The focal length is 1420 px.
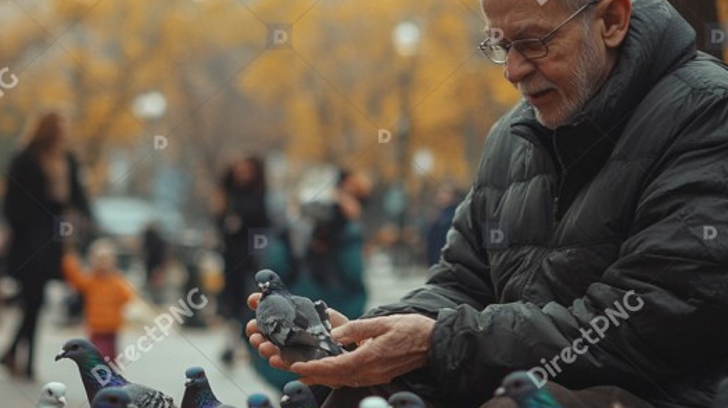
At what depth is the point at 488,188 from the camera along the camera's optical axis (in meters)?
4.45

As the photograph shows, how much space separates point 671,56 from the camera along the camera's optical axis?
387cm

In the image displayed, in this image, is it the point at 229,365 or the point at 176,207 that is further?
the point at 176,207

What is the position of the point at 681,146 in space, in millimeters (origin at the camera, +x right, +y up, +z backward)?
(798, 145, -3578)

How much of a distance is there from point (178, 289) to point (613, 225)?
26947 mm

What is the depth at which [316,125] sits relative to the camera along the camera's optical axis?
161 ft

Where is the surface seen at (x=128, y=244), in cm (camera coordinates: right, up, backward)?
(-701, -122, -4209)

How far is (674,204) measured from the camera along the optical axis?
11.4ft

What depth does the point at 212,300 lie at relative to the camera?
82.7 feet

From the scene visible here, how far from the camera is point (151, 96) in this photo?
1505 inches

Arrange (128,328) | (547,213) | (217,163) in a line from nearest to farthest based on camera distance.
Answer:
1. (547,213)
2. (128,328)
3. (217,163)

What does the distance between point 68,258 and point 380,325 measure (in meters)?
12.8

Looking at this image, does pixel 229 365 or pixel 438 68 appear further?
pixel 438 68

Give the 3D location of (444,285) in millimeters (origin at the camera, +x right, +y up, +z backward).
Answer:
(254, -256, -4499)

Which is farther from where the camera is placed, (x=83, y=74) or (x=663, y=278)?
(x=83, y=74)

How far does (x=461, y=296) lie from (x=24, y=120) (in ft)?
119

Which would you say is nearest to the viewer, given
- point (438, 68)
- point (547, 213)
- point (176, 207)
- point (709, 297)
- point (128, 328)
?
point (709, 297)

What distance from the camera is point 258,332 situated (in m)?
4.09

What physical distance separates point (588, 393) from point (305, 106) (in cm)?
4616

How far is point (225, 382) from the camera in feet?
42.2

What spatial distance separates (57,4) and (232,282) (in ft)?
61.2

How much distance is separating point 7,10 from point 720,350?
36.2 meters

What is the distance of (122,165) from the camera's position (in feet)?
203
